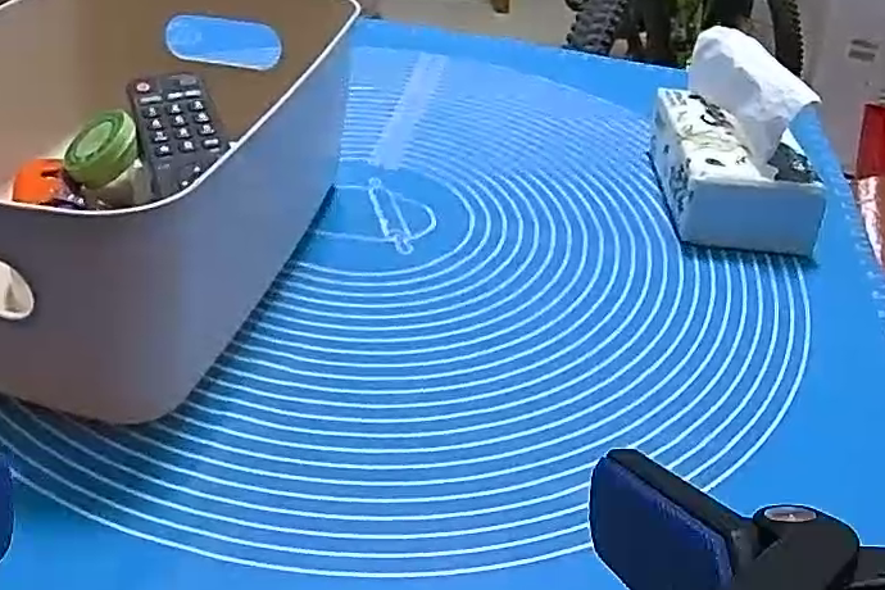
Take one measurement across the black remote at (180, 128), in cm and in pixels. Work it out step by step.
True size ≈ 4.9 cm
Endpoints: (139, 141), (218, 118)
Size in pixels = √((218 - 139)² + (141 - 118)²) = 82 px
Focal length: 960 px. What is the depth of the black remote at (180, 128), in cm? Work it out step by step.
Distance from the camera = focal length · true size / size in pixels = 960 · 4.9 / 82 = 57.4 cm
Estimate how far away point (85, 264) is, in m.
0.354
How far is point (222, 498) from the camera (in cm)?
38.3
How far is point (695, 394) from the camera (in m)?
0.446
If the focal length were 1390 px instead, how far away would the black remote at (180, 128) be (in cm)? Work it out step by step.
Distance from the camera = focal length · true size / size in pixels = 1390 · 4.9 / 82 = 83.1 cm
